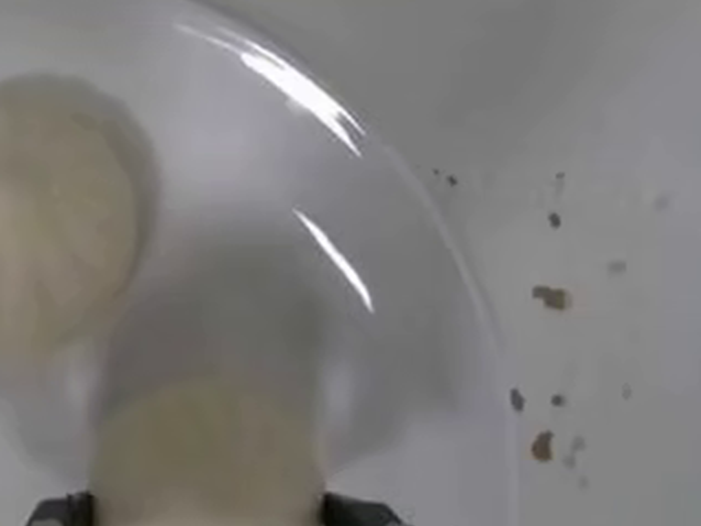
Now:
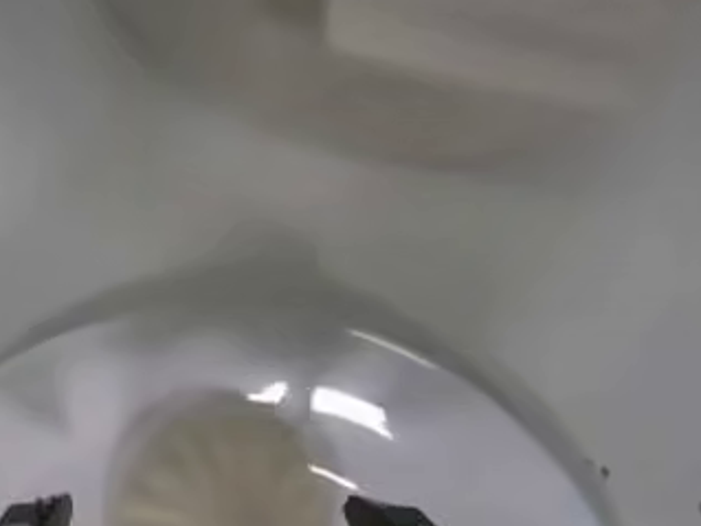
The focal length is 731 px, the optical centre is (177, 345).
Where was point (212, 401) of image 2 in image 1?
[10, 97]
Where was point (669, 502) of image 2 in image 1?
[518, 213]
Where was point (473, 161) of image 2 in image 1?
out of view
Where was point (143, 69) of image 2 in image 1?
out of view
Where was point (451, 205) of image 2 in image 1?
out of view
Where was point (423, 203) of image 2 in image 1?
out of view
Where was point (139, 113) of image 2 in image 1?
out of view
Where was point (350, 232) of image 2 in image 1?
out of view
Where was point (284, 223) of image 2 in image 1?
out of view
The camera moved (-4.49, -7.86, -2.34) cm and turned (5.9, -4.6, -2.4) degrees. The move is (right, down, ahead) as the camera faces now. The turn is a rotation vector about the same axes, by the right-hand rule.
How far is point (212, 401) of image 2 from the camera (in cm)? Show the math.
Same point in image 1: (10, 97)
Lens distortion: small
Without the rotation = (10, 97) rotated by (-5.9, 4.6, 2.4) degrees = (83, 176)
Shift in y = 176 − 401 = -225 px
Pixels from centre = 176 − 345 = -169 px
Depth = (focal length × move down − pixels from centre × move ahead) / shift = (731 × (-7.86) − (-169) × (-2.34)) / (-225) = (-5745.66 − 395.46) / (-225) = -6141.12 / (-225) = 27.3 cm
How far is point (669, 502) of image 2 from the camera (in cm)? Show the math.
Same point in image 1: (518, 213)
Lens distortion: small
Without the rotation = (518, 213) rotated by (-5.9, 4.6, 2.4) degrees = (591, 302)
Shift in y = 302 − 502 = -200 px
Pixels from centre = 302 − 345 = -43 px
Depth = (focal length × move down − pixels from centre × move ahead) / shift = (731 × (-7.86) − (-43) × (-2.34)) / (-200) = (-5745.66 − 100.62) / (-200) = -5846.28 / (-200) = 29.2 cm
